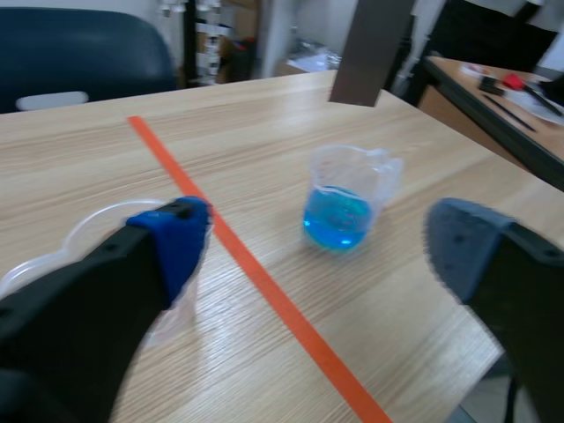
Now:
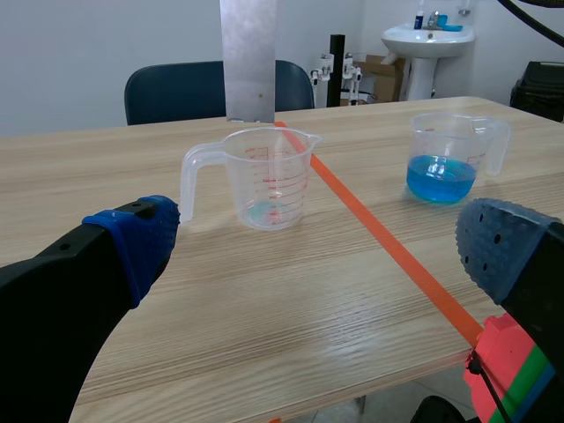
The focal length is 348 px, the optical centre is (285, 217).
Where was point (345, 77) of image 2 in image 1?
[200, 8]
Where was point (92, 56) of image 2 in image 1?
out of view
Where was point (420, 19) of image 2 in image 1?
out of view
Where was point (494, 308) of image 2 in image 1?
[411, 404]
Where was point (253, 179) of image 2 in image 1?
hidden
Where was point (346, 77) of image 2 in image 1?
[203, 9]
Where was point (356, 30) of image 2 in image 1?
out of view
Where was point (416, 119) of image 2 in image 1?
[314, 158]
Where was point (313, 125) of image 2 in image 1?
[181, 122]
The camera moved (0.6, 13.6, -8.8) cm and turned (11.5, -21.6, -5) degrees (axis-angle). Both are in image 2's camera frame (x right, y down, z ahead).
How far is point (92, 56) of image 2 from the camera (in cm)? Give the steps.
Same point in image 1: out of view, so can't triangulate
Depth by eye: about 164.3 cm
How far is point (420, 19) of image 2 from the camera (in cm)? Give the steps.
Same point in image 1: out of view, so can't triangulate
Depth by eye: about 232.3 cm
